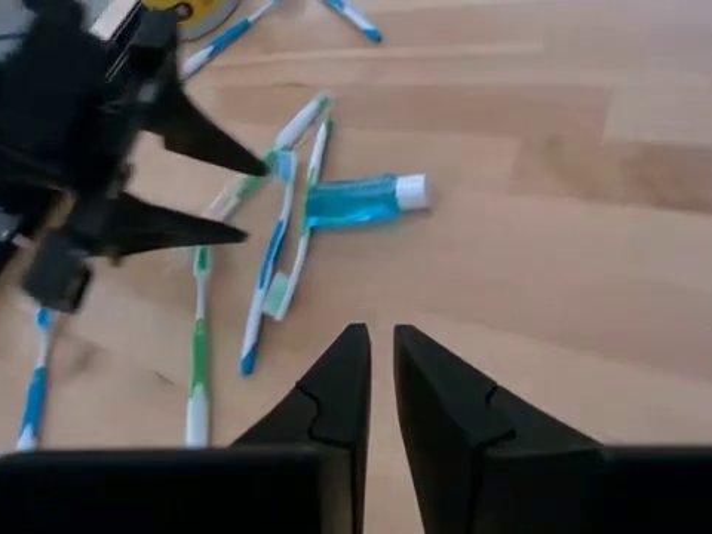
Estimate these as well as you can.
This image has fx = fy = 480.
Please say whether the blue bottle is too wide for gripper fingers that open to 0.01 m. yes
If the blue-and-white toothbrush @ (285, 171) had to go to where the blue bottle @ (367, 200) is, what would the move be in the camera's left/right, up/down and forward/back directions? 0.064 m right, 0.033 m down, 0.066 m back
